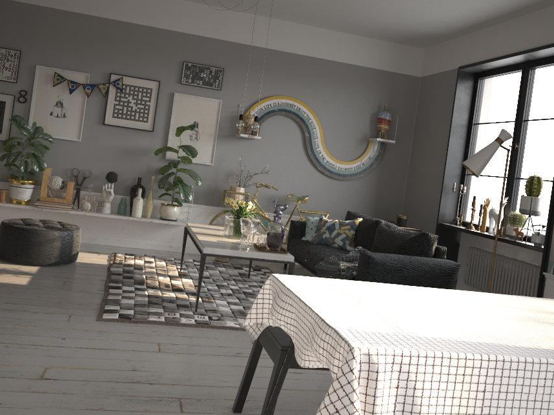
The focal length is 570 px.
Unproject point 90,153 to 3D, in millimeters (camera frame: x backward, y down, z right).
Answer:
(-6583, -630, -2172)

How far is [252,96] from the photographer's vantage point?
6.98 m

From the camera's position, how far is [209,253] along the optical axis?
430 centimetres

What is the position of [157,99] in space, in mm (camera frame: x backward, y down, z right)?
(-6674, -1283, -1410)

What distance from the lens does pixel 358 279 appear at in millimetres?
4696

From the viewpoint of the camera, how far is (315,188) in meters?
7.30

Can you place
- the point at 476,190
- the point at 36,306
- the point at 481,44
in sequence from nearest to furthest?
the point at 36,306, the point at 481,44, the point at 476,190

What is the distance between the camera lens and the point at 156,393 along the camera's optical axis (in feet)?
9.35

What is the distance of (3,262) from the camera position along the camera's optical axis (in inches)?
202

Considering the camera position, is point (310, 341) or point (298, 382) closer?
point (310, 341)

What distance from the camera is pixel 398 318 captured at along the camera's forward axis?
1.70m

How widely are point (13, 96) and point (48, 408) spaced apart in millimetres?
4732

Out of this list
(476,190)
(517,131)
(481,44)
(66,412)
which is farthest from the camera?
(476,190)

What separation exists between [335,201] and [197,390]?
469 cm

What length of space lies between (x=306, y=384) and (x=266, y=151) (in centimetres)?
420

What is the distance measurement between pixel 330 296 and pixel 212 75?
5.37 metres

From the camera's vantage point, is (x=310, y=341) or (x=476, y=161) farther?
(x=476, y=161)

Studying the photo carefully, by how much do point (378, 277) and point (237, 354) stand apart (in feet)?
4.98

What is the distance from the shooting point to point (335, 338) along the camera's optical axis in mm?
1453

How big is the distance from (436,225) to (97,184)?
3.99 metres

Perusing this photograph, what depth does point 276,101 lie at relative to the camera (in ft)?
23.0

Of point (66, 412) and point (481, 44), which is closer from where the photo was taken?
point (66, 412)

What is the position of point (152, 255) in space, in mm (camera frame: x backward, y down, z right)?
(-6479, 536, -1410)
